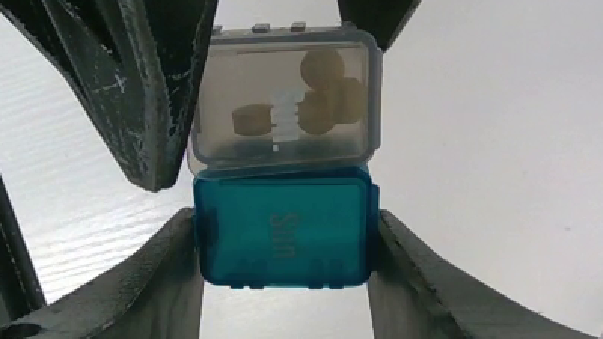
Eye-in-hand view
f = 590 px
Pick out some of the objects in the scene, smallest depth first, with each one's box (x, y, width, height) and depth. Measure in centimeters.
- tan pill: [300, 48, 45, 42]; 11.9 cm
- tan pill: [329, 77, 39, 47]; 12.1 cm
- tan pill: [298, 92, 38, 44]; 12.2 cm
- tan pill: [232, 104, 39, 33]; 12.2 cm

